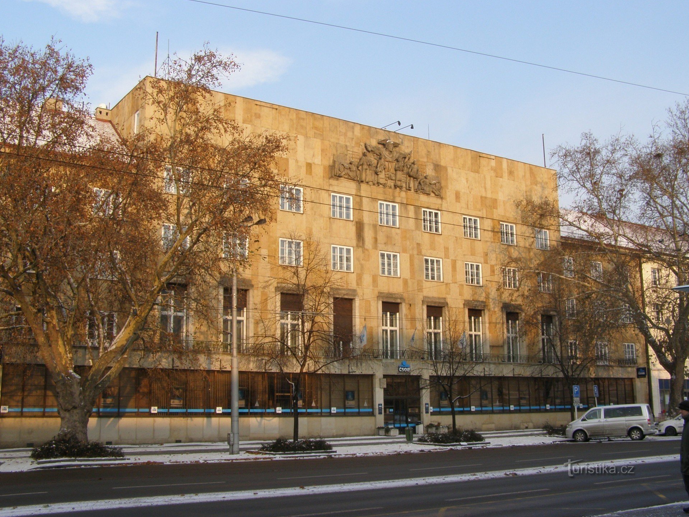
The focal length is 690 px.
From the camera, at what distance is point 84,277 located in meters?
25.9

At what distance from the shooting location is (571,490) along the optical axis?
1613 cm

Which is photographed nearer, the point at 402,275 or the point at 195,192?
the point at 195,192

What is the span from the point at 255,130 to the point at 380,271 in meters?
12.5

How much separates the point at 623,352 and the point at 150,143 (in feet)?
156

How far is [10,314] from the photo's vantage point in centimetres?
2548

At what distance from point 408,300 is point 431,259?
3.86 m

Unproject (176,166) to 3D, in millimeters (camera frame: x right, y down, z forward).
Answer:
(-7073, -3878, 28956)

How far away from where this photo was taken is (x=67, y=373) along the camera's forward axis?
84.9 feet

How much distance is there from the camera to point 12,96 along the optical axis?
991 inches

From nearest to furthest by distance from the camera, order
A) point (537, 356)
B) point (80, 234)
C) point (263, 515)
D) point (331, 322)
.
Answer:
point (263, 515), point (80, 234), point (331, 322), point (537, 356)

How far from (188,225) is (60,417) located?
29.8 ft

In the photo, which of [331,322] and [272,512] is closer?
[272,512]

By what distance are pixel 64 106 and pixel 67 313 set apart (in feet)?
33.7

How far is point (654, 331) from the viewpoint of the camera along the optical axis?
6040 cm

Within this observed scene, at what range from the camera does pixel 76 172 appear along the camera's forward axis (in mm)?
25083

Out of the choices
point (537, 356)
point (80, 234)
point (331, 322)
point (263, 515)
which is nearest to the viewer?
point (263, 515)

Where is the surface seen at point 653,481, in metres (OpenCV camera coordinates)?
(7.79, 5.63, 17.34)

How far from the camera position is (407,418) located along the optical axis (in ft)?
150

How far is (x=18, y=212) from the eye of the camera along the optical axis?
23.6 meters

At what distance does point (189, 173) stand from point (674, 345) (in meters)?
34.9

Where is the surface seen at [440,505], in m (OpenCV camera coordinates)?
(1.94, 4.97, 13.80)

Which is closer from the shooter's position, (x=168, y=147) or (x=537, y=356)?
(x=168, y=147)
